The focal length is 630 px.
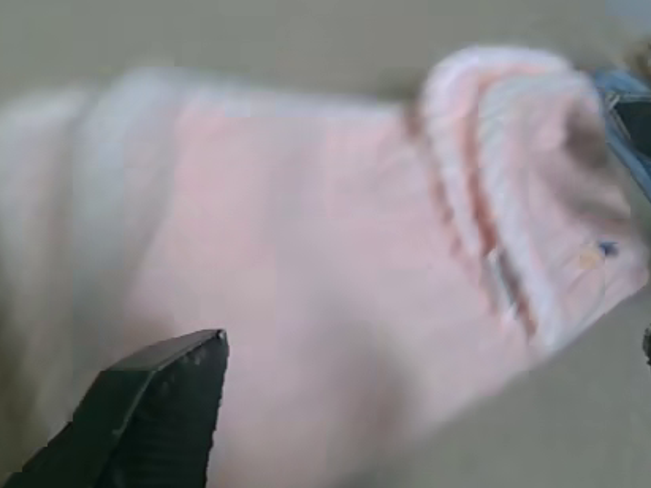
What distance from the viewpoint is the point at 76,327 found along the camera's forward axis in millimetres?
133

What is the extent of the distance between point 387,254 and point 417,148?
0.202ft

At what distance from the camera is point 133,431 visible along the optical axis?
0.223 ft

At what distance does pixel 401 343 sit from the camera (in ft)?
0.619

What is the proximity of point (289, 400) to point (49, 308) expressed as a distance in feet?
0.190

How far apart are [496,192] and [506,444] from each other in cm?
10.2

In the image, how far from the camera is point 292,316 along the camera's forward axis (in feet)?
0.550

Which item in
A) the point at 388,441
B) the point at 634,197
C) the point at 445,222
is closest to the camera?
the point at 388,441

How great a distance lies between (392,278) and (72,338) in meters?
0.102

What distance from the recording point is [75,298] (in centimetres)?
13.7

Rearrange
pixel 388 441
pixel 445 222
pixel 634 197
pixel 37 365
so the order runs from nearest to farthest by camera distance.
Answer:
pixel 37 365
pixel 388 441
pixel 445 222
pixel 634 197

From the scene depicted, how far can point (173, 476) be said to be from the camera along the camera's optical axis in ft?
0.251

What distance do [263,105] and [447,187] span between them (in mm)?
79

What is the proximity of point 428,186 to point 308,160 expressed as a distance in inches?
2.12

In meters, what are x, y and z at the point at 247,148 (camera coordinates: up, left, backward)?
(0.029, 0.023, -0.198)

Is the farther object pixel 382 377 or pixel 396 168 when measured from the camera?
pixel 396 168

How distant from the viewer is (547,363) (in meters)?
0.239

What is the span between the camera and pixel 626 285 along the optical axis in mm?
304

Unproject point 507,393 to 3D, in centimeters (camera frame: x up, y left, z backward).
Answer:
(-5.3, -6.4, -21.3)

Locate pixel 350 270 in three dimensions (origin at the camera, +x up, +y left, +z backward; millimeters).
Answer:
(-8, -8, -193)

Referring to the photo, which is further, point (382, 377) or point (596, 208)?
point (596, 208)

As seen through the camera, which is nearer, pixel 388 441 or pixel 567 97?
pixel 388 441

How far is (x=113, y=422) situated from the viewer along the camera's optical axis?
6.7cm
